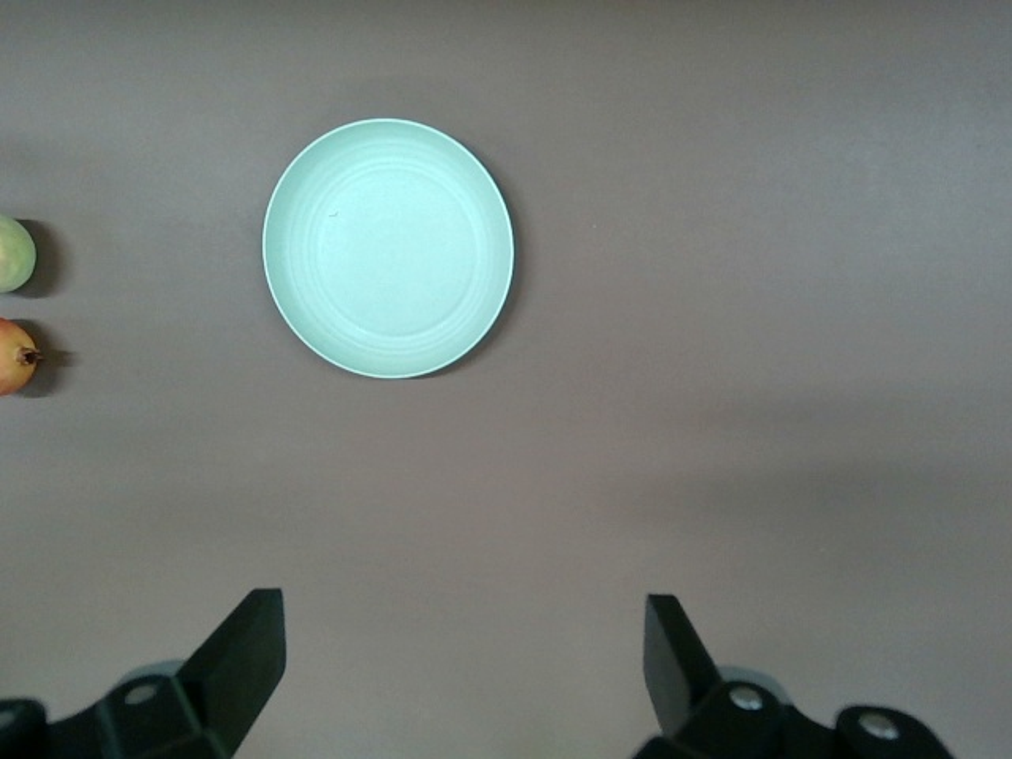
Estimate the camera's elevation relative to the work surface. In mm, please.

573

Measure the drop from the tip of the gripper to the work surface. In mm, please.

423

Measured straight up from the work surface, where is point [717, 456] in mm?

0

